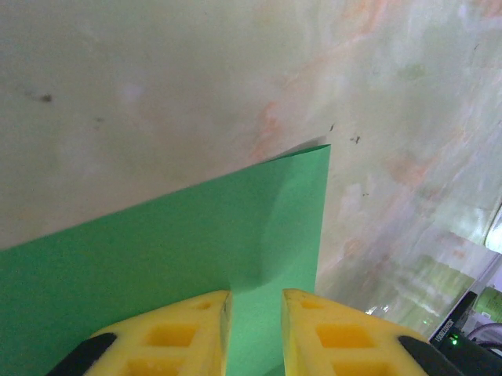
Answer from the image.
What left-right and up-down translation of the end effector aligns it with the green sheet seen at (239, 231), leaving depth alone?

Slide 0.4 centimeters to the left and 2.0 centimeters up.

